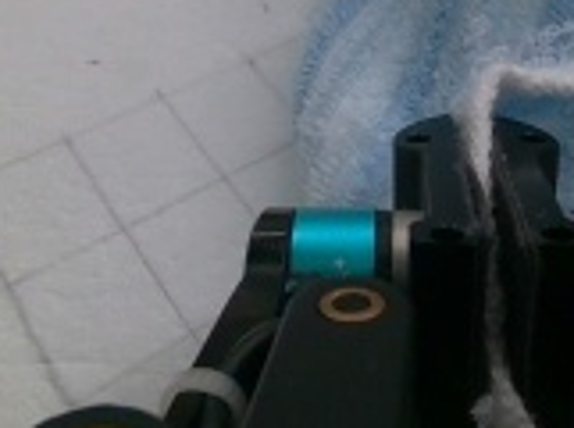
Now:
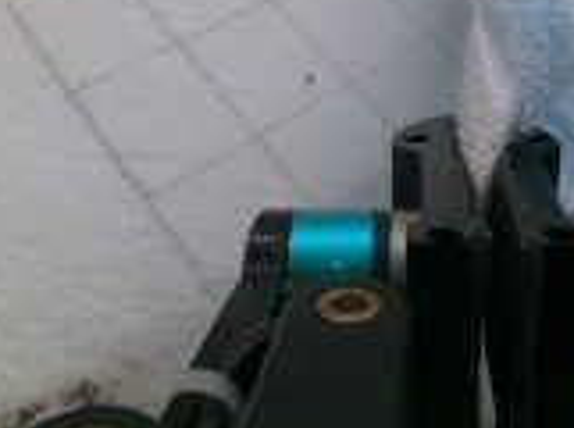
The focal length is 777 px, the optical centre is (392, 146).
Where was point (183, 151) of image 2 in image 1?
[115, 351]
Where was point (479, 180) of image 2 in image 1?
on the gripper
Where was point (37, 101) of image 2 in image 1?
out of view
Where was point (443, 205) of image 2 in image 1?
on the gripper
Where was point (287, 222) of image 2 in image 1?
on the gripper
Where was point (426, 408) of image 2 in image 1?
on the gripper
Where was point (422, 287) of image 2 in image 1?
on the gripper
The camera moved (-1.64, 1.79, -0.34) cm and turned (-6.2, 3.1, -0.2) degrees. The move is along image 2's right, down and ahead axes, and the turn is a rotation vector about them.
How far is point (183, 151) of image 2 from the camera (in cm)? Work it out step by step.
In image 1: (115, 351)
Lens distortion: small
With the camera's turn undone = (115, 351) rotated by (6.2, -3.1, 0.2) degrees = (73, 265)
Parallax in y = 265 - 151 = 114 px
Pixels from centre = 265 - 146 = 119 px
Depth = (focal length · move down - pixels from centre · move ahead) / parallax = (777 · 1.79 - 119 · (-0.34)) / 114 = (1390.83 - (-40.46)) / 114 = 1431.29 / 114 = 12.6 cm
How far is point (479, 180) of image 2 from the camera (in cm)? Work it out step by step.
In image 1: it moves with the camera, so can't triangulate
Depth ≈ 9.6 cm
